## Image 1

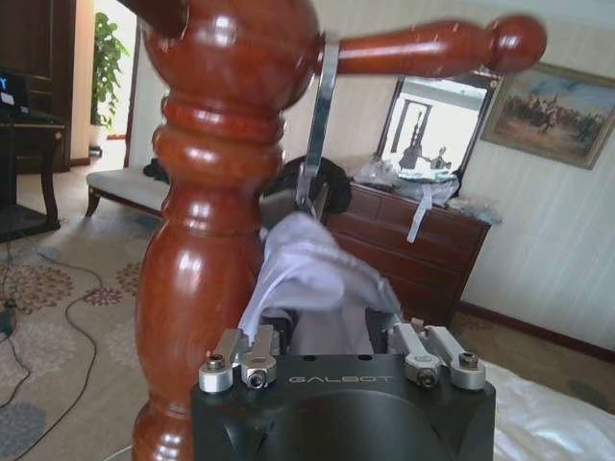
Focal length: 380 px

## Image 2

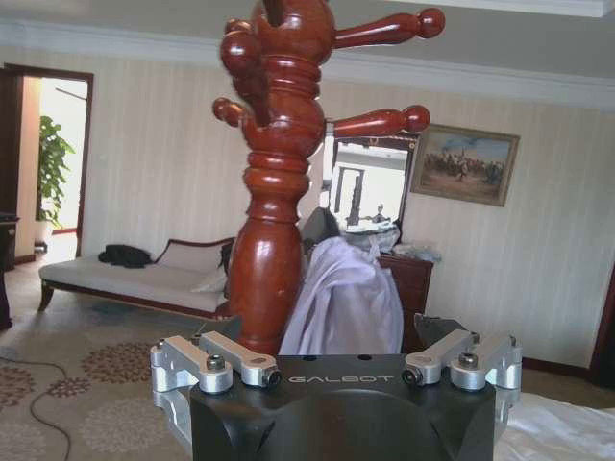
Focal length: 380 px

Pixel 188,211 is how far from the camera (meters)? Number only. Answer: 3.66
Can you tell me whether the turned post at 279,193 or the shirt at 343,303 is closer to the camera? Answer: shirt
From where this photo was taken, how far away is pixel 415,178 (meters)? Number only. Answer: 3.37
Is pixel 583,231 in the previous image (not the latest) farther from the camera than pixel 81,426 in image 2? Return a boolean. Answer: True
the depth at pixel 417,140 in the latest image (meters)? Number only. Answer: 3.31
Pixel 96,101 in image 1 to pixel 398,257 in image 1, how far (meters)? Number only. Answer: 4.28
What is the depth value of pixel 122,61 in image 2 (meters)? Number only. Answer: 3.62
